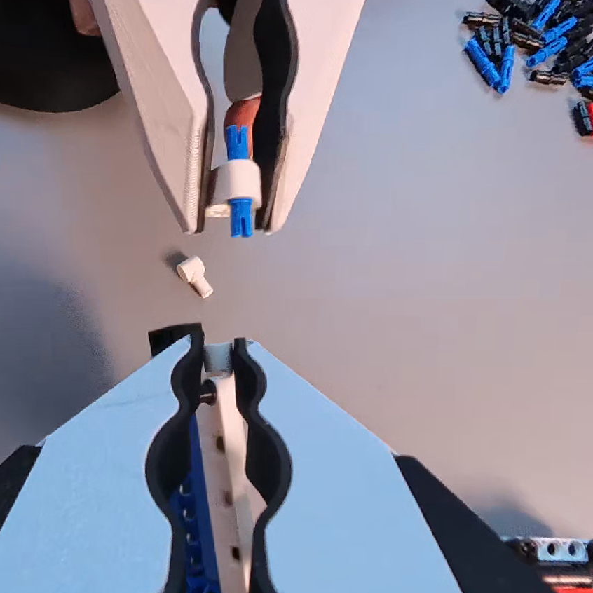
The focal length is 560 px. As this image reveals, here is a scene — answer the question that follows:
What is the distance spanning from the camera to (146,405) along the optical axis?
101 mm

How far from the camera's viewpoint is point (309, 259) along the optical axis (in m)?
0.24

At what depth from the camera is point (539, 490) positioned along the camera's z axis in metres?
0.23

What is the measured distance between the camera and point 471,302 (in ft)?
0.83

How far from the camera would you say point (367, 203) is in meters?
0.26

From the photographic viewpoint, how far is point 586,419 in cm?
24.5

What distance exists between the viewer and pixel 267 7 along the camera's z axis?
0.486ft

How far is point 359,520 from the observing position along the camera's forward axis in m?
0.08

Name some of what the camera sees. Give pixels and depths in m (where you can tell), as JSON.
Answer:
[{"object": "blue beam", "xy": [193, 523]}, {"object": "long white beam", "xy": [226, 479], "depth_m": 0.139}]
